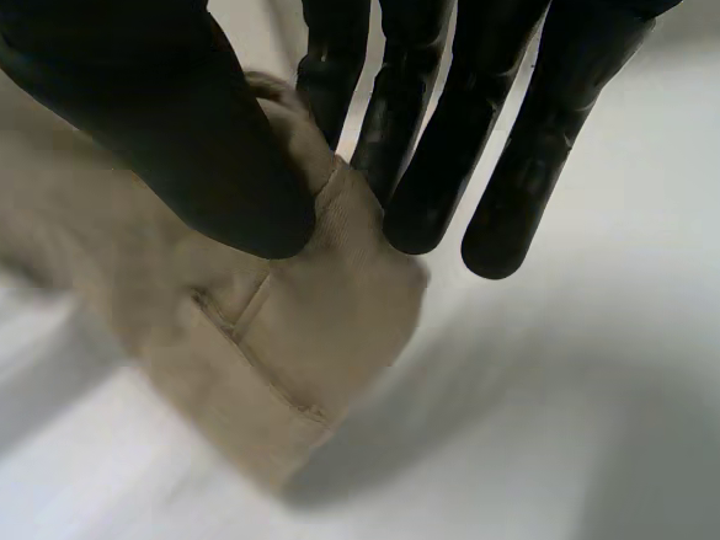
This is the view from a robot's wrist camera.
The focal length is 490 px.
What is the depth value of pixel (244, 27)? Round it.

roughly 81 cm

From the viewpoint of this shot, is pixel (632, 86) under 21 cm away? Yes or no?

no

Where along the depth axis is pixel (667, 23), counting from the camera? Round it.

roughly 57 cm

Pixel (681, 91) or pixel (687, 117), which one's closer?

pixel (687, 117)

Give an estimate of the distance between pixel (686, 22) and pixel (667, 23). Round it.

roughly 2 cm

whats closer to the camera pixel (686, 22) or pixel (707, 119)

pixel (707, 119)

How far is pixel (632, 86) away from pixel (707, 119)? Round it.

roughly 15 cm

